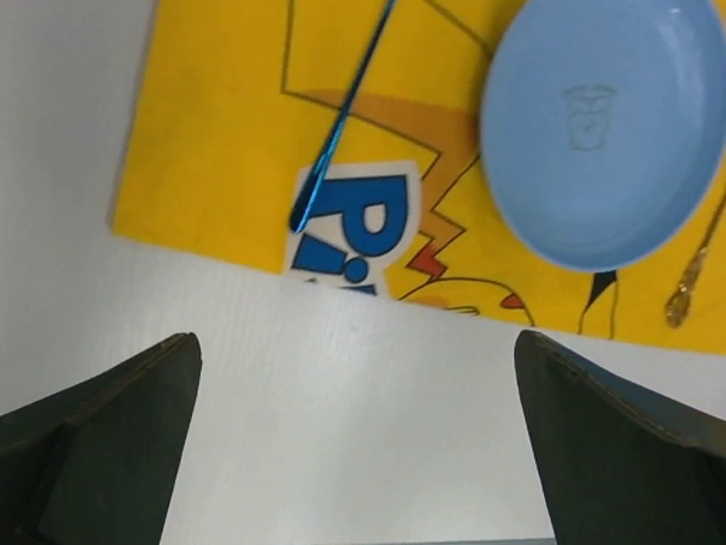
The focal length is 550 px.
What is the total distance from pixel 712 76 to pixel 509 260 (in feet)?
0.619

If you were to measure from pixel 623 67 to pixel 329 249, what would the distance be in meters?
0.234

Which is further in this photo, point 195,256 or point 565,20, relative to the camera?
point 565,20

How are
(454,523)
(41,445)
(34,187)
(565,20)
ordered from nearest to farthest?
(41,445)
(34,187)
(565,20)
(454,523)

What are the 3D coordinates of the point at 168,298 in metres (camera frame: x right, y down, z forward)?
(-0.112, 0.015, 0.316)

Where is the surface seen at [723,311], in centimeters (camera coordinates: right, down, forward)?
(30.8, 3.3, 47.3)

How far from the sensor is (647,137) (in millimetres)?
395

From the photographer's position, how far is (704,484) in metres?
0.069

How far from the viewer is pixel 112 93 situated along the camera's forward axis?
0.280 meters

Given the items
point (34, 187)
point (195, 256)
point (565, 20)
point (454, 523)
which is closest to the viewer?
point (34, 187)

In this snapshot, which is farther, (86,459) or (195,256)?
(195,256)

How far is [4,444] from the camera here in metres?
0.074

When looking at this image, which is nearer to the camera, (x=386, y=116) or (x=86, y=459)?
(x=86, y=459)

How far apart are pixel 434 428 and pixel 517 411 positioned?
0.071 m

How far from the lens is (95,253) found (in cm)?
29.6

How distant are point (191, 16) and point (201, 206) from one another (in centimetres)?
9.9

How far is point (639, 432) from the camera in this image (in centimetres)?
8.4

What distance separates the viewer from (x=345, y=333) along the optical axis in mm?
359

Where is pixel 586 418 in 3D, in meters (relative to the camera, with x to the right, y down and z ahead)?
(0.042, 0.027, 0.103)

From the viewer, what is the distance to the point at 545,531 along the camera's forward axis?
1.546 feet

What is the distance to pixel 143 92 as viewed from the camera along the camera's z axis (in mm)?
285

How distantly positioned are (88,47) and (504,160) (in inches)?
9.70

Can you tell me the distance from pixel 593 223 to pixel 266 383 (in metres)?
0.255
